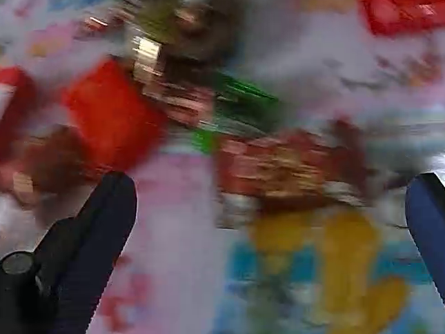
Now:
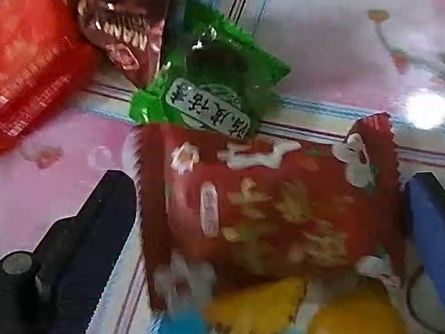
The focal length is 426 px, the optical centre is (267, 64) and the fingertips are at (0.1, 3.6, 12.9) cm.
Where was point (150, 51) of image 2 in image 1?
[202, 109]
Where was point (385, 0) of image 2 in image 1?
[335, 52]
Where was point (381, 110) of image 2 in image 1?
[341, 114]
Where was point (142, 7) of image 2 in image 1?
[191, 84]
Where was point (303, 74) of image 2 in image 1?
[292, 104]
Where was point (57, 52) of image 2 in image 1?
[141, 121]
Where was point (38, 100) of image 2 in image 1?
[131, 153]
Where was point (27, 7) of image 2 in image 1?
[113, 99]
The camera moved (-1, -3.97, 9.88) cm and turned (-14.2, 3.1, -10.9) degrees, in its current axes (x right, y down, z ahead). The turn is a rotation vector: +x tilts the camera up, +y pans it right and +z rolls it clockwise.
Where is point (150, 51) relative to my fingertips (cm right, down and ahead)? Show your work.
Same point in image 1: (202, 109)
Lens distortion: small
With the camera's turn undone = (202, 109) rotated by (14.2, -3.1, 10.9) degrees = (180, -12)
Disparity in y = -12 - 51 = -63 px
Pixels from centre = -12 - 64 = -76 px
Depth = (focal length × move down - pixels from centre × move ahead) / disparity = (426 × (-3.97) - (-76) × 9.88) / (-63) = (-1691.22 - (-750.88)) / (-63) = -940.34 / (-63) = 14.9 cm
Right of the camera = (x - centre x) × depth / focal length = (150 - 267) × 14.9 / 426 = -4.1 cm
Down from the camera = (y - centre y) × depth / focal length = (51 - 64) × 14.9 / 426 = -0.5 cm
Offset = (right, down, depth) - fingertips = (-4.1, -0.5, 14.9) - (0.1, 3.6, 12.9) = (-4.2, -4.1, 2.0) cm
Would closing now pinch that exact spot? no
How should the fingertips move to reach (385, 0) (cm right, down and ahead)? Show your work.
Same point in image 1: (335, 52)
Lens distortion: small
With the camera's turn undone = (335, 52) rotated by (14.2, -3.1, 10.9) degrees = (325, -44)
Disparity in x = 325 - 385 = -60 px
Pixels from centre = 325 - 267 = 58 px
Depth = (focal length × move right - pixels from centre × move ahead) / disparity = (426 × (-1) - 58 × 9.88) / (-60) = (-426 - 573.04) / (-60) = -999.04 / (-60) = 16.7 cm
Right of the camera ≈ 4.8 cm
Down from the camera ≈ -2.6 cm
Offset = (right, down, depth) - fingertips = (4.8, -2.6, 16.7) - (0.1, 3.6, 12.9) = (4.7, -6.2, 3.8) cm
Would closing now pinch that exact spot? no
